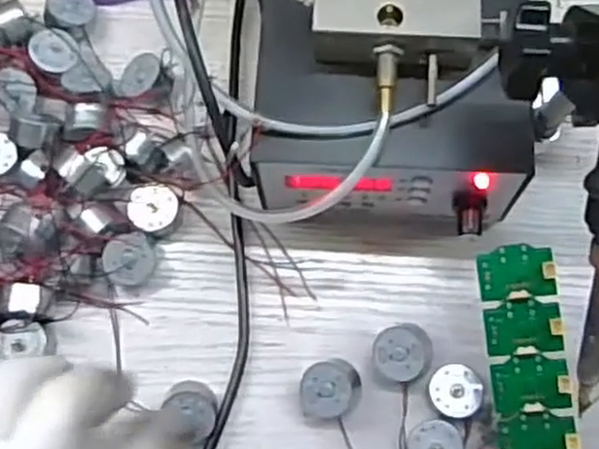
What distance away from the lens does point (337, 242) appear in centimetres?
35.8

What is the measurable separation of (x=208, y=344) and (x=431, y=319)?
0.10m

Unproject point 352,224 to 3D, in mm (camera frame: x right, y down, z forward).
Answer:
(25, 0, 362)

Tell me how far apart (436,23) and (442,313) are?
0.436 feet

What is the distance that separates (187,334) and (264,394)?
0.04 m

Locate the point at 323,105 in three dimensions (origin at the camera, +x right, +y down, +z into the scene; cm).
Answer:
(1.0, -4.8, 30.4)

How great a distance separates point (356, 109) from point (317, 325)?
10.5 centimetres

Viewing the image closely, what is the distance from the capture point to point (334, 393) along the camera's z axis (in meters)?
0.32

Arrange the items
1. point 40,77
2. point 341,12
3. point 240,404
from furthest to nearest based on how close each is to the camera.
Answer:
point 40,77 > point 240,404 > point 341,12

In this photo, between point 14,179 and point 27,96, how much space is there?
0.04 meters

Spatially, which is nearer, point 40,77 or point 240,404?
point 240,404

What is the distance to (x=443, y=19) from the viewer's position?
0.942 feet

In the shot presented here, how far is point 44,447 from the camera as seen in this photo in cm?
25.5

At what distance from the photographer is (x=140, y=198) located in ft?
1.17

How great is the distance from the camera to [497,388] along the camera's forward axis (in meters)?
0.30

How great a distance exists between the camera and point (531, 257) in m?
0.30

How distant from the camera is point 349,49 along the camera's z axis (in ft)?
0.98

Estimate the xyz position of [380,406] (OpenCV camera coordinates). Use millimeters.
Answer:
(36, 80, 334)

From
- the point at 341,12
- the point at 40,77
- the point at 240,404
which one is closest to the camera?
the point at 341,12

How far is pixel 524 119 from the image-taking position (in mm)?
304

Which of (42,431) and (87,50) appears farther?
(87,50)

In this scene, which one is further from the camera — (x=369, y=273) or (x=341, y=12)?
(x=369, y=273)

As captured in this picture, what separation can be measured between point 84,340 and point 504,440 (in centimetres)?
19.0
